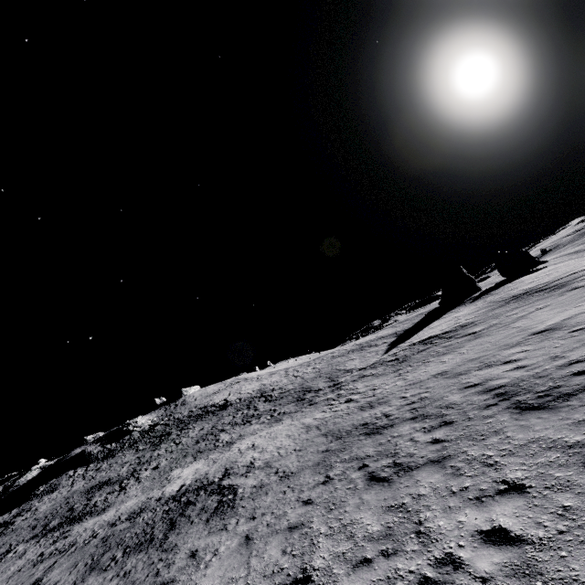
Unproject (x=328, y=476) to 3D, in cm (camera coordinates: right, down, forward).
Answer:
(120, 612, 973)

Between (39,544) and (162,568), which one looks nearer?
(162,568)

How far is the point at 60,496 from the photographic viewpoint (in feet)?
116

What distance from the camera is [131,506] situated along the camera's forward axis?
20531 mm

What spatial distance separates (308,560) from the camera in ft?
19.5

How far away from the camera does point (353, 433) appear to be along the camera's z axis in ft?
42.8

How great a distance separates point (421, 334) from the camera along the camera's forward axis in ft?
114

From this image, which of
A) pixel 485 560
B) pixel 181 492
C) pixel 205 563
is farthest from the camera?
pixel 181 492

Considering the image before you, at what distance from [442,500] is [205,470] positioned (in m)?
19.3

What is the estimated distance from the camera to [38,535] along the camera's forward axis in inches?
990

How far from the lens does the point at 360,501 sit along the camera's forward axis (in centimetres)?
713

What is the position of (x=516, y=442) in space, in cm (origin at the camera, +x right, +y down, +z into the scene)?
(471, 315, 613)

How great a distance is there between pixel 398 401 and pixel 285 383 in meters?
30.3

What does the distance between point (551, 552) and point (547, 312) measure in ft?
55.1

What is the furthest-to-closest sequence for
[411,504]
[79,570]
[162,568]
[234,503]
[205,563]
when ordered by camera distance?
1. [79,570]
2. [234,503]
3. [162,568]
4. [205,563]
5. [411,504]

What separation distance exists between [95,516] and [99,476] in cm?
1699

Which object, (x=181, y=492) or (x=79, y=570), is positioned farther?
(x=181, y=492)

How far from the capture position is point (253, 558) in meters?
7.18

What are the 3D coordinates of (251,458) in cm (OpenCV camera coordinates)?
(-243, 990, 1745)

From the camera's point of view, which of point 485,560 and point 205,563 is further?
point 205,563

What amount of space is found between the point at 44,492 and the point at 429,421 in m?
57.0

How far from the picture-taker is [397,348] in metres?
33.2

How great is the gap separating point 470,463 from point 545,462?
1466 millimetres
